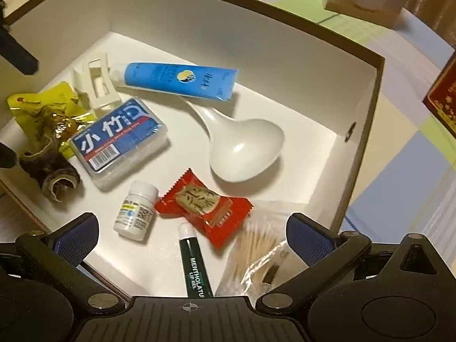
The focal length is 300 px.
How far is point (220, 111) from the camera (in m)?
0.318
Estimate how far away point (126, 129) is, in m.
0.273
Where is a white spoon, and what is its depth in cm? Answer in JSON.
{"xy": [244, 147], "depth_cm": 27.7}
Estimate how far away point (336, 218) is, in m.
0.144
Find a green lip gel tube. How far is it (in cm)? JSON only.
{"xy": [198, 286], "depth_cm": 21.7}
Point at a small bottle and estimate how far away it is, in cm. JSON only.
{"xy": [136, 214], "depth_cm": 23.7}
